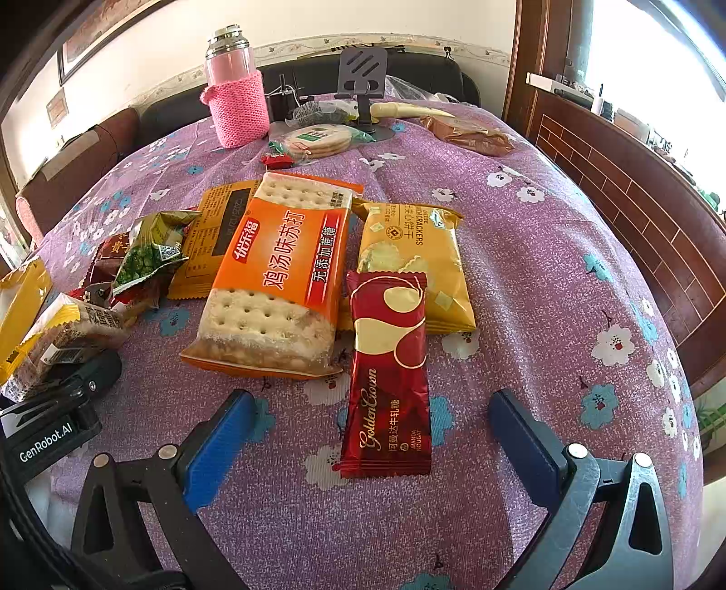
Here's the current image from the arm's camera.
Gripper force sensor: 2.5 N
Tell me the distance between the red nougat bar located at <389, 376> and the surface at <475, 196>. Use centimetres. Just about 16.3 cm.
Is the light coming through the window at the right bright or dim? Bright
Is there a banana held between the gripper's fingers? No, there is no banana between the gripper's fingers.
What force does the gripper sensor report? 2.5 N
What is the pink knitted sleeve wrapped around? The pink knitted sleeve is around a flask with a metallic lid.
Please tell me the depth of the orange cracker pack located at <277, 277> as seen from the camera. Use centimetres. Depth: 11.7 cm.
